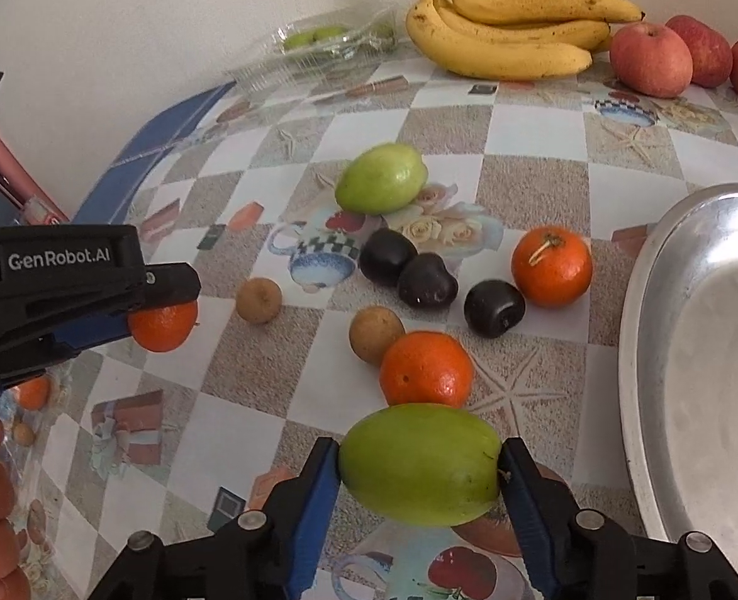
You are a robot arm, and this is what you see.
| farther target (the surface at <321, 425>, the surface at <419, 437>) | The surface at <321, 425>. |
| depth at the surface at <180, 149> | 41.7 cm. |
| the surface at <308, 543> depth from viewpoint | 7.8 cm. |
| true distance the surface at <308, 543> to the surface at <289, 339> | 13.7 cm. |
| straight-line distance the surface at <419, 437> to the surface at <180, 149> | 46.5 cm. |
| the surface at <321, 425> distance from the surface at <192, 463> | 8.4 cm. |
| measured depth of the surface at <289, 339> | 20.7 cm. |
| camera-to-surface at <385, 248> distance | 19.0 cm. |
